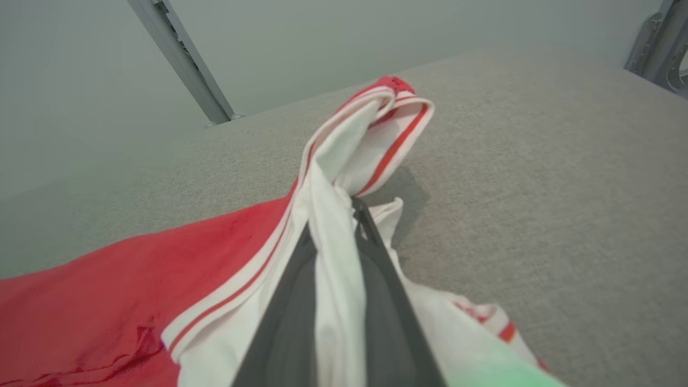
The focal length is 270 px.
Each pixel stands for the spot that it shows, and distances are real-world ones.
Q1. How far do you reckon the spot at x=151, y=127 is from the spot at x=236, y=104?
A1. 0.211 m

Q2. Estimate how far from the lens the spot at x=236, y=104 is.
A2. 0.601 m

Q3. Compute the depth of the spot at x=540, y=194 in camera coordinates.
A3. 0.152 m

Q4. Say the depth of the spot at x=520, y=239.
A4. 0.137 m

Q5. Let me know the depth of the spot at x=151, y=127.
A5. 0.606 m

Q6. From the camera's viewpoint, is the spot at x=289, y=63 closer in than the spot at x=351, y=117?
A6. no

Q7. Checking: how far is the spot at x=504, y=262 from my camera right now?
A7. 0.132 m

